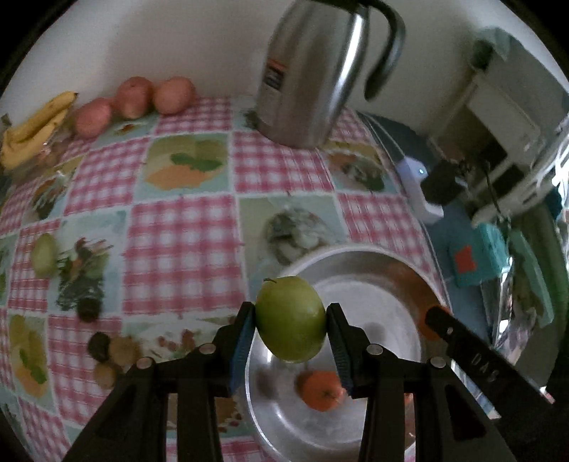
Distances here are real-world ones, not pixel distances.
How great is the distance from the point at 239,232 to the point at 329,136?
221 millimetres

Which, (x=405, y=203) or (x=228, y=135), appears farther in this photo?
(x=405, y=203)

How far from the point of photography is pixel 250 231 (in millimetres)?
221

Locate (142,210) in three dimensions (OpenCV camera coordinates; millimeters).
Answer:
(-161, -44, 200)

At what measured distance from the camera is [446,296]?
24.9 cm

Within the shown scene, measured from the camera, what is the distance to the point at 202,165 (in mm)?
240

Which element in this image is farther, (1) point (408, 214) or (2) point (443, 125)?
(2) point (443, 125)

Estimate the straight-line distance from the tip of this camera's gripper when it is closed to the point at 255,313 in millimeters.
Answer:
25

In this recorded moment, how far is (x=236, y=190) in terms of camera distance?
23.6cm

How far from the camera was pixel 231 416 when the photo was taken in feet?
0.474

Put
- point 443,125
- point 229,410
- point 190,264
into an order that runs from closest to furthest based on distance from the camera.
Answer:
1. point 229,410
2. point 190,264
3. point 443,125

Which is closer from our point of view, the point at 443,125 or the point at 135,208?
the point at 135,208

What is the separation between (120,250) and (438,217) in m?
0.427

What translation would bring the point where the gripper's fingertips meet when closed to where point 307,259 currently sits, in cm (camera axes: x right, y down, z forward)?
(1.7, -2.6, 5.4)

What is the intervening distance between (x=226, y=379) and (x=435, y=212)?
1.115ft

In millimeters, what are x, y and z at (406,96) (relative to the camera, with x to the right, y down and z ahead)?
(280, -365, 365)

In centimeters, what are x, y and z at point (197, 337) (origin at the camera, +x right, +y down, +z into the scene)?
(-7.9, 7.6, 16.8)

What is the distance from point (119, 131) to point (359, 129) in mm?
434

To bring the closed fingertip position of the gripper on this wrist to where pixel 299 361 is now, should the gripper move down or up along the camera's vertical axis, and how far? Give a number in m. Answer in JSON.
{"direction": "down", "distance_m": 0.029}

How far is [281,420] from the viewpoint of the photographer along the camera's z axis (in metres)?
0.148

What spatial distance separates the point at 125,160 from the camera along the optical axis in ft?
0.713

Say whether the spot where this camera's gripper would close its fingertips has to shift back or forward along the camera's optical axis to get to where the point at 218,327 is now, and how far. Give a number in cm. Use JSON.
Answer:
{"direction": "forward", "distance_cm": 4.6}

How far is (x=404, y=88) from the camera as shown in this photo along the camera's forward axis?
0.345m

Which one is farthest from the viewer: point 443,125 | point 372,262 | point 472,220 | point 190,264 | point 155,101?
point 443,125

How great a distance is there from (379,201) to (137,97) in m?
0.417

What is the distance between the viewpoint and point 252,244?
215 millimetres

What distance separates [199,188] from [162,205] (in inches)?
1.82
